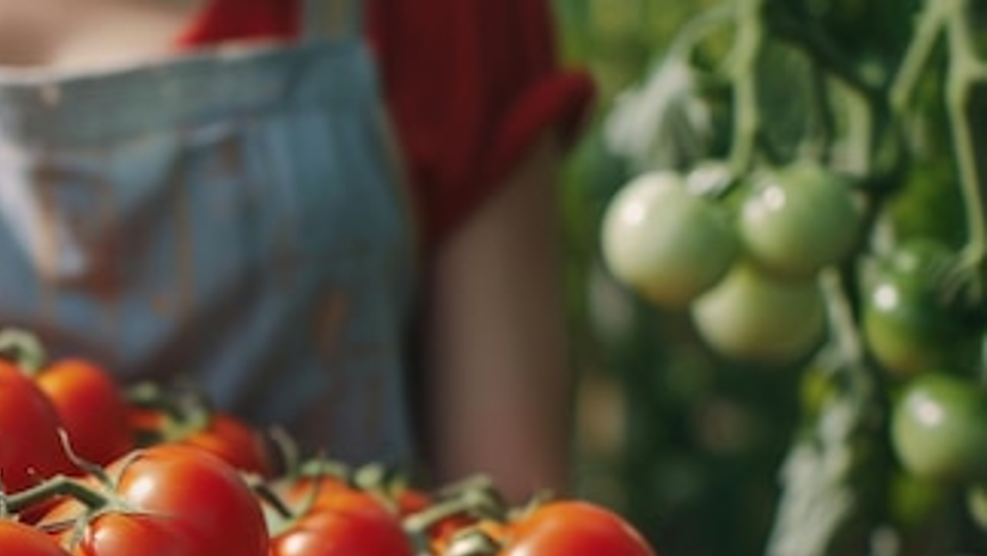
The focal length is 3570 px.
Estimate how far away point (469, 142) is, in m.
1.61
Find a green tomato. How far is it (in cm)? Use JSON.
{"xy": [667, 239], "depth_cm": 142.3}
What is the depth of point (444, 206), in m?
1.62
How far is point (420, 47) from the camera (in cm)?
160.5
